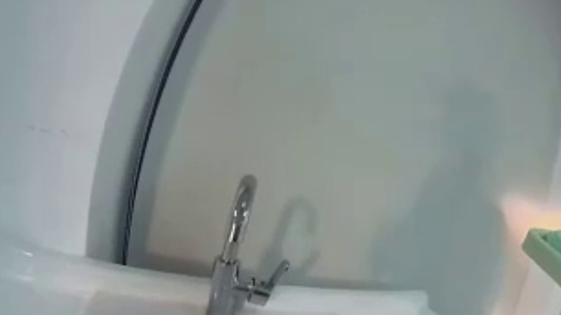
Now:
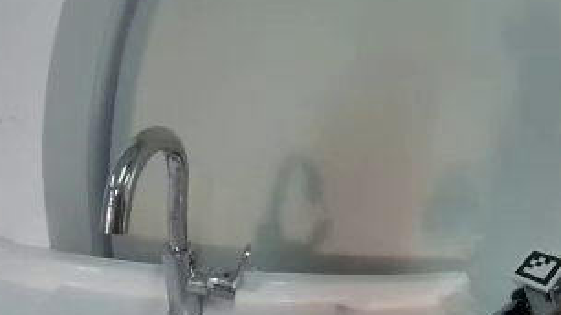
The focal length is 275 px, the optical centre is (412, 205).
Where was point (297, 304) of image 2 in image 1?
[304, 311]
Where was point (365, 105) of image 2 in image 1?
[353, 161]
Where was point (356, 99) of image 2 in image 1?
[347, 156]
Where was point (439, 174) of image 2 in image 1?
[403, 216]
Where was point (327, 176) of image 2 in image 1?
[321, 214]
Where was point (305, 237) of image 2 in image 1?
[300, 262]
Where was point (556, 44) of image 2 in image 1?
[494, 117]
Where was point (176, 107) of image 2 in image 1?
[205, 148]
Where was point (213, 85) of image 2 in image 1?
[239, 134]
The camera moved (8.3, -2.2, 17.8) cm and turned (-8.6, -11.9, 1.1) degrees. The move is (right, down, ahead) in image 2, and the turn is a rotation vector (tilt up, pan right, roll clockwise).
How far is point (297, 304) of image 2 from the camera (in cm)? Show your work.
In image 1: (304, 311)
Lens distortion: too large to triangulate
Estimated depth ≈ 41.6 cm
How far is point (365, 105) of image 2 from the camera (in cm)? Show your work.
In image 1: (353, 161)
Lens distortion: small
Corrected for the turn = (353, 161) rotated by (8.6, 11.9, -1.1) degrees = (409, 119)
Disparity in x = 409 − 365 = 44 px
Pixels from centre = 409 − 412 = -3 px
Depth = (focal length × move right − pixels from centre × move ahead) ÷ disparity = (275 × 8.3 − (-3) × 17.8) ÷ 44 = (2282.5 − (-53.4)) ÷ 44 = 2335.9 ÷ 44 = 53.1 cm
